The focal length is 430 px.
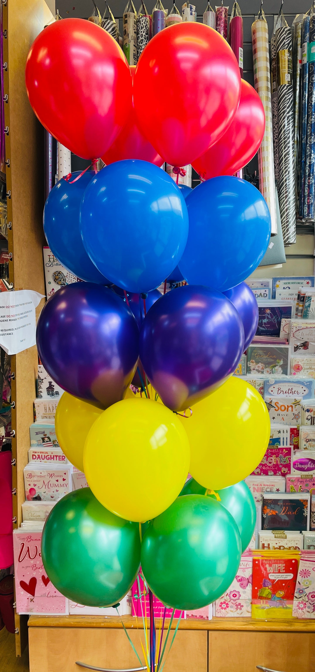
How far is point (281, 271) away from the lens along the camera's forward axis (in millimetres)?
1900

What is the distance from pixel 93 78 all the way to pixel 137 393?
0.64 metres

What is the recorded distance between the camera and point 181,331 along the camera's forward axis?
67cm

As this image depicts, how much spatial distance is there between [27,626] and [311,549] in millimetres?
1162

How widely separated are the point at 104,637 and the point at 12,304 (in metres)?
1.29

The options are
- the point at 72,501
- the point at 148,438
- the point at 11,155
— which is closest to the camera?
the point at 148,438

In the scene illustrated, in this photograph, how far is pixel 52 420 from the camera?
1761mm

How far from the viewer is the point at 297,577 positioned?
1642 millimetres

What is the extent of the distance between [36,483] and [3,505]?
168 mm

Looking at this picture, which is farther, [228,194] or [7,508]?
[7,508]

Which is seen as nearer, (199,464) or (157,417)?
(157,417)

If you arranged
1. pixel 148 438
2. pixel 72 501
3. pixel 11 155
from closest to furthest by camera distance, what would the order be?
pixel 148 438, pixel 72 501, pixel 11 155

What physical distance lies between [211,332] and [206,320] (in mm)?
21

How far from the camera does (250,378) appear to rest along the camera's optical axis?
5.54 feet

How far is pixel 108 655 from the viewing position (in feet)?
5.39

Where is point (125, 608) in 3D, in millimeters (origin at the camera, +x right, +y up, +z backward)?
(-120, -1037, -1648)

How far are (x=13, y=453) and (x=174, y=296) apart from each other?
121 centimetres

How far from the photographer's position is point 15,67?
1522 millimetres

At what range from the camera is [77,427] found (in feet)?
2.94

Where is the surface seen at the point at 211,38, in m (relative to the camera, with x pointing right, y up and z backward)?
(0.09, 0.47, -0.68)

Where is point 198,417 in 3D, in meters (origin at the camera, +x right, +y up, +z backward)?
(0.08, -0.16, -0.85)

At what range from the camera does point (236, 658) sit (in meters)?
1.62
